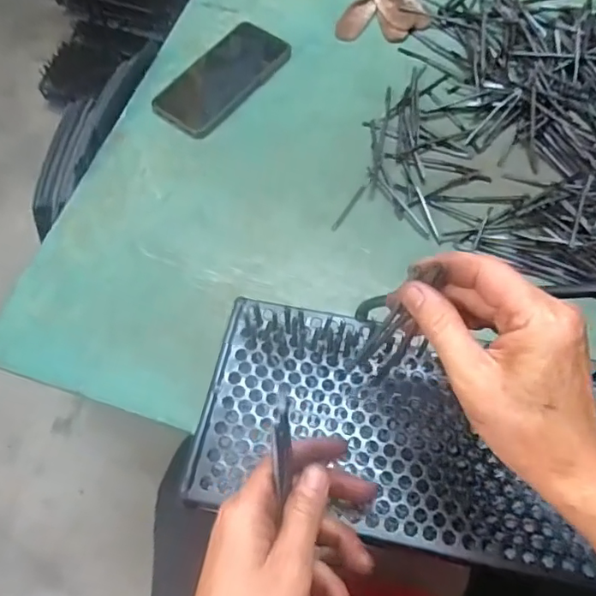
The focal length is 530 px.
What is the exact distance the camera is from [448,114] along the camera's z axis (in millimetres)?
575

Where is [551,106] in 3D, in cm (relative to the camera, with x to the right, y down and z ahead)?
(26.0, -19.7, 54.8)

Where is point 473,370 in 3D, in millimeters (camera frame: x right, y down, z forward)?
(84, 35, 255)

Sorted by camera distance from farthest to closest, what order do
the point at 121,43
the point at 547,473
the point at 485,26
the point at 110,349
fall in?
the point at 121,43
the point at 485,26
the point at 110,349
the point at 547,473

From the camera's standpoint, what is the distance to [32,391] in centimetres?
106.1

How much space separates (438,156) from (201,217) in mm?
251

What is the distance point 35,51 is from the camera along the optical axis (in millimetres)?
1479

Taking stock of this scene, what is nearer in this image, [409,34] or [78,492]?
[409,34]

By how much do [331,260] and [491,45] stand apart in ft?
1.07

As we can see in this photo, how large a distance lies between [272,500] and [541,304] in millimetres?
165

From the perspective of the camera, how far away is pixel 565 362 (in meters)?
0.23

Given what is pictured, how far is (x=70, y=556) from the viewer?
98.7 centimetres

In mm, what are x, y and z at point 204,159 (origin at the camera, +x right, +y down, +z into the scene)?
(-98, -144, 554)

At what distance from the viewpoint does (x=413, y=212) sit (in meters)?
0.52

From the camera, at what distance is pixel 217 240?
516mm

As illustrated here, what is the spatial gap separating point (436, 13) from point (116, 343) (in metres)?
0.53

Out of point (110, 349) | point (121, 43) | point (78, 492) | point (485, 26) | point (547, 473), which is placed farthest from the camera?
point (121, 43)

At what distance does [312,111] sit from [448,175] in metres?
0.16

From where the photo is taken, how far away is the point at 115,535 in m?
1.02

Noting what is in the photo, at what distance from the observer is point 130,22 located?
132.6 cm

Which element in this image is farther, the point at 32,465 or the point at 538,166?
the point at 32,465

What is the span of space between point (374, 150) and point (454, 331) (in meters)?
0.34

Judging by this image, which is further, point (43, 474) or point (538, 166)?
point (43, 474)
